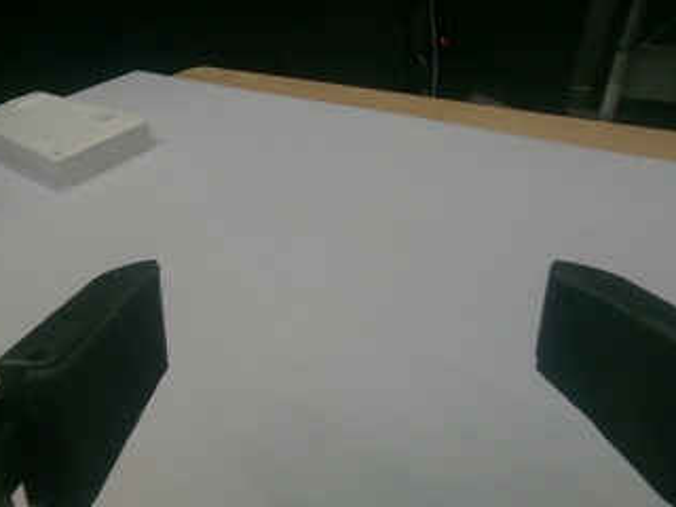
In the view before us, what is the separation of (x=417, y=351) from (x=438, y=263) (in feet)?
0.213

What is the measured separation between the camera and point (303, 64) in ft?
4.918

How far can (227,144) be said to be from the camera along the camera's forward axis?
15.74 inches

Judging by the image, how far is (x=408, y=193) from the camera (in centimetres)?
31.7

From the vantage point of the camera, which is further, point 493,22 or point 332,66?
point 493,22

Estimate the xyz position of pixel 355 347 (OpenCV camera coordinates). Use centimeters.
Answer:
(0.8, 4.3, 21.0)

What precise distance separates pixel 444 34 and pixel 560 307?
80.17 inches

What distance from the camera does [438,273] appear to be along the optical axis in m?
0.249

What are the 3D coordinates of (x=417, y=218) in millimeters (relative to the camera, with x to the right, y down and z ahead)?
(49, -22, 292)

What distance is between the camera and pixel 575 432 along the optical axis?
0.572 feet

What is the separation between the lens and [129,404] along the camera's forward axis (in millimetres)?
75

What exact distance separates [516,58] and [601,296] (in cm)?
186.0

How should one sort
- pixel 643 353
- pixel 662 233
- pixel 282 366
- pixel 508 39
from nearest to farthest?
1. pixel 643 353
2. pixel 282 366
3. pixel 662 233
4. pixel 508 39

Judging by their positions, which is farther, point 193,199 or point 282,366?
point 193,199

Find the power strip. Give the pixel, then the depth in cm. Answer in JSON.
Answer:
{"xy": [58, 134], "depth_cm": 37.9}

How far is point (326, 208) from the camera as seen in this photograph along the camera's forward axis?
1.007ft

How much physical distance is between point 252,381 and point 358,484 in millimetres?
63

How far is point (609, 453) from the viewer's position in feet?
0.551
